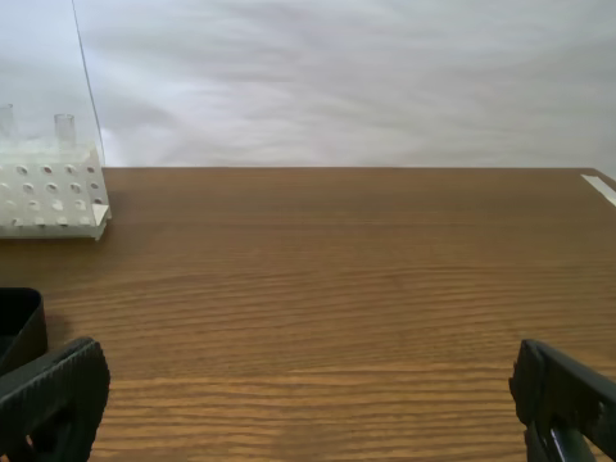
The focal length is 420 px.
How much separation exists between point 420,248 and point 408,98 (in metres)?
0.25

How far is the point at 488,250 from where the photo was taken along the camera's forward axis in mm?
466

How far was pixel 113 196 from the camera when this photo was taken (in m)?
0.53

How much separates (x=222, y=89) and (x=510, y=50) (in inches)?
15.77

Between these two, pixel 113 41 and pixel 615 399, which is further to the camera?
pixel 113 41

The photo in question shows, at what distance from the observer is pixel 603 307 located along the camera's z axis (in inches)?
15.45

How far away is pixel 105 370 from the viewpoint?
9.5 cm

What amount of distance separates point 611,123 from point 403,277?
1.661 feet

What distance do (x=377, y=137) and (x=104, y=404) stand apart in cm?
58.3

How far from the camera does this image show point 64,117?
1.801 ft

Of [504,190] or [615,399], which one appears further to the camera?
[504,190]

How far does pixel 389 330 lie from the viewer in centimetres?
35.2

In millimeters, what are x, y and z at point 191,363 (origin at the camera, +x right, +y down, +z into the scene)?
(-87, 100, 313)

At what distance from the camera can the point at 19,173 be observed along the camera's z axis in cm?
40.4

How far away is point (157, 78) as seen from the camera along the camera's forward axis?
55.0 cm

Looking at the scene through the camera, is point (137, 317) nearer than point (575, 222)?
Yes

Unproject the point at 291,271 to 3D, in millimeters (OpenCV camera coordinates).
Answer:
(-16, 40, 416)

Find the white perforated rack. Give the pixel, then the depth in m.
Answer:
(3,199), 0.416 m
